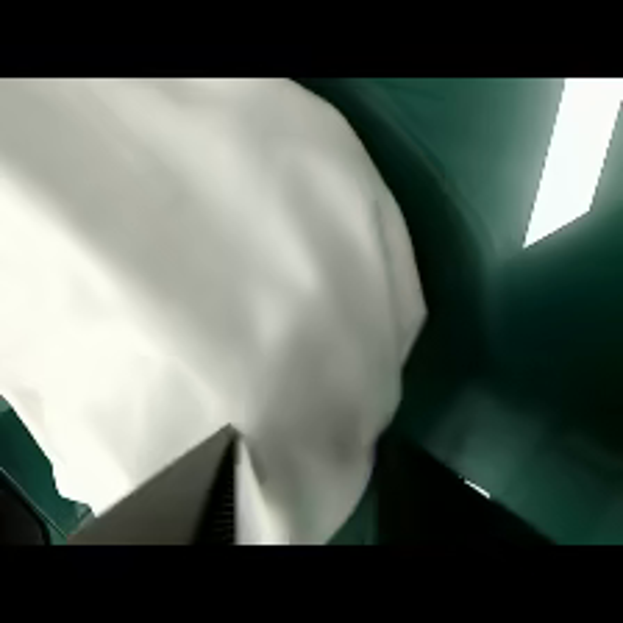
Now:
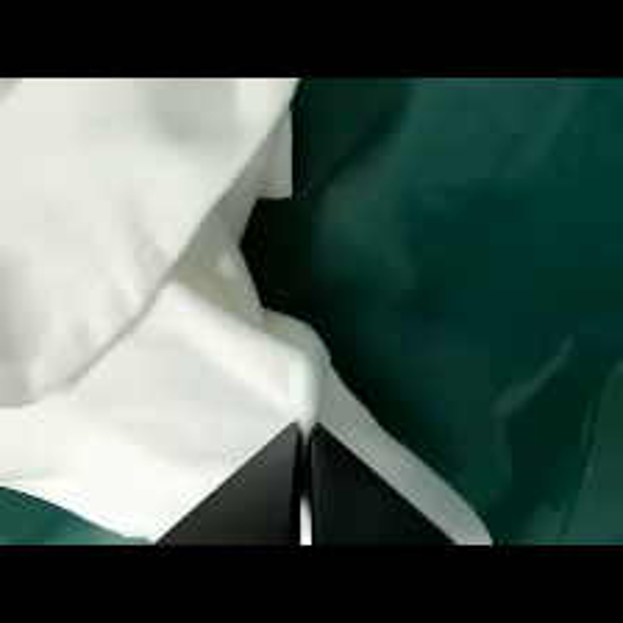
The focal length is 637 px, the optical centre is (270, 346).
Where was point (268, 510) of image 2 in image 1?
on the gripper
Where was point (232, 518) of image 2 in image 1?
on the gripper
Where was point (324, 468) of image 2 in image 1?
on the gripper
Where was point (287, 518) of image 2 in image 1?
on the gripper
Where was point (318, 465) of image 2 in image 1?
on the gripper
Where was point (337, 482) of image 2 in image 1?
on the gripper
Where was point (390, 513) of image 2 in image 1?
on the gripper
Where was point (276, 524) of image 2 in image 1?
on the gripper
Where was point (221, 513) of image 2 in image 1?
on the gripper
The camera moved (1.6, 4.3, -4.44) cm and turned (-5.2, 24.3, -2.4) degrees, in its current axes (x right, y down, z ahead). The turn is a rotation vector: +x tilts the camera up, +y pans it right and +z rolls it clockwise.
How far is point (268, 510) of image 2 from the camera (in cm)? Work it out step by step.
Same point in image 1: it moves with the camera, so can't triangulate
Depth by eye ≈ 11.4 cm
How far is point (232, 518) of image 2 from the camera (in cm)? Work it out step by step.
Same point in image 1: it moves with the camera, so can't triangulate
Depth by eye ≈ 11.0 cm
